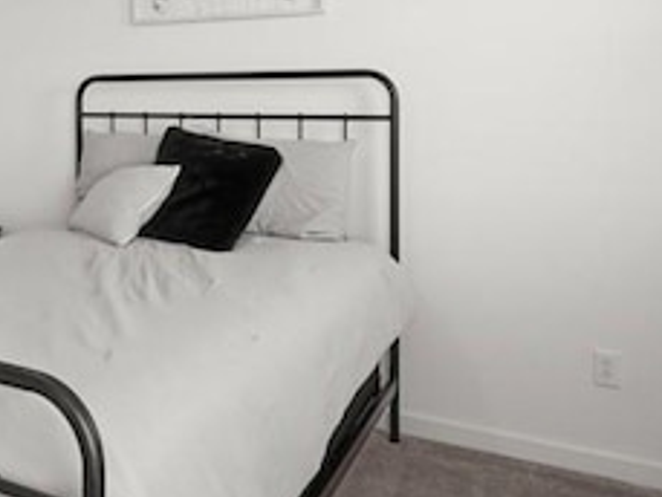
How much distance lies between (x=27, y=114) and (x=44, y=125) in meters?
0.12

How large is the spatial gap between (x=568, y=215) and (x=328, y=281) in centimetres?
102

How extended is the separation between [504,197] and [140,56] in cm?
163

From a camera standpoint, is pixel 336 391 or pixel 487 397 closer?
pixel 336 391

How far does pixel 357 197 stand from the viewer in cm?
318

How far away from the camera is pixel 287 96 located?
321cm

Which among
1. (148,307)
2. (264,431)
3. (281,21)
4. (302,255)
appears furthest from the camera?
(281,21)

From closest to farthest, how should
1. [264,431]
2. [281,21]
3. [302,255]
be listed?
[264,431] → [302,255] → [281,21]

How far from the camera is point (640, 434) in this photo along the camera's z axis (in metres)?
3.07

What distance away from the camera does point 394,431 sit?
322 cm

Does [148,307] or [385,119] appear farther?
[385,119]

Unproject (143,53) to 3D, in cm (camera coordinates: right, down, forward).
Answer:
(-85, -88, 338)

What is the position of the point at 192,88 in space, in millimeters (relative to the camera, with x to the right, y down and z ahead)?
(-608, -701, 3330)

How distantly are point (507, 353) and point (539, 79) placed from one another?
0.99m

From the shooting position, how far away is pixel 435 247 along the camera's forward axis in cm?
315

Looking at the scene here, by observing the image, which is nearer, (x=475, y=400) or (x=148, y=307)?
(x=148, y=307)

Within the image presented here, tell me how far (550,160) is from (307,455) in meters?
1.57

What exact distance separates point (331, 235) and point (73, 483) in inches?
71.8

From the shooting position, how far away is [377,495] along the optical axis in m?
2.81

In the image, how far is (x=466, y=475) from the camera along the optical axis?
3019 millimetres

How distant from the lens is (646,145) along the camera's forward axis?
2900mm

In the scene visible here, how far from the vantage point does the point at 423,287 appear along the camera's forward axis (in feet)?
10.4

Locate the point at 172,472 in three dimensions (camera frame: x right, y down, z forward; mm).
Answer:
(-273, 363, 1344)
